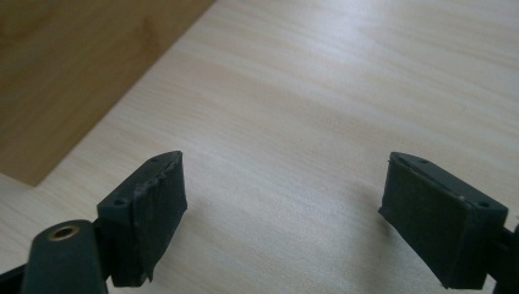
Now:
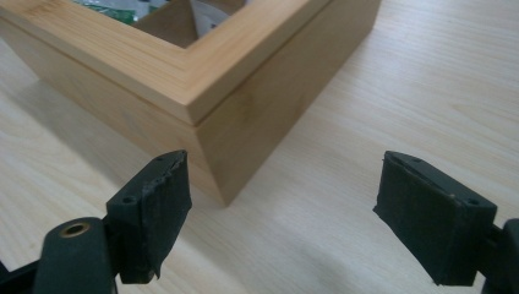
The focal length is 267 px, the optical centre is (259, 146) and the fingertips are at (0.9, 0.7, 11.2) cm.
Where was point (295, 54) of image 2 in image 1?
out of view
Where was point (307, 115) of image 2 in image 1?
[171, 53]
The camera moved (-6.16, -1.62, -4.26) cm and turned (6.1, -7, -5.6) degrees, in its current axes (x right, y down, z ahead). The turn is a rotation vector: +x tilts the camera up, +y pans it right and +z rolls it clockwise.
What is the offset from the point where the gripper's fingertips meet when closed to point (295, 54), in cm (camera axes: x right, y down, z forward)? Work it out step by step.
Same point in image 1: out of view, so can't triangulate
Depth by eye ≈ 14.3 cm
Right of the camera = (x − centre x) × depth / focal length = (295 − 259) × 14.3 / 267 = 1.9 cm
Down from the camera = (y − centre y) × depth / focal length = (54 − 146) × 14.3 / 267 = -4.9 cm
Offset = (right, down, depth) − fingertips = (1.9, -4.9, 14.3) − (0.9, 0.7, 11.2) = (1.0, -5.6, 3.1) cm
Would the fingertips close on that exact spot? no
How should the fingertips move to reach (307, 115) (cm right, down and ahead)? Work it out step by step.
Same point in image 1: (171, 53)
Lens distortion: small
With the camera's turn undone = (171, 53) rotated by (-6.1, 7, 5.6) degrees = (216, 80)
Parallax in x = 216 − 307 = -91 px
Pixels from centre = 216 − 259 = -43 px
Depth = (focal length × move right − pixels from centre × move ahead) / parallax = (267 × (-6.16) − (-43) × (-4.26)) / (-91) = (-1644.72 − 183.18) / (-91) = -1827.9 / (-91) = 20.1 cm
Right of the camera = (x − centre x) × depth / focal length = (307 − 259) × 20.1 / 267 = 3.6 cm
Down from the camera = (y − centre y) × depth / focal length = (115 − 146) × 20.1 / 267 = -2.3 cm
Offset = (right, down, depth) − fingertips = (3.6, -2.3, 20.1) − (0.9, 0.7, 11.2) = (2.7, -3.0, 8.9) cm
Would the fingertips close on that exact spot? no
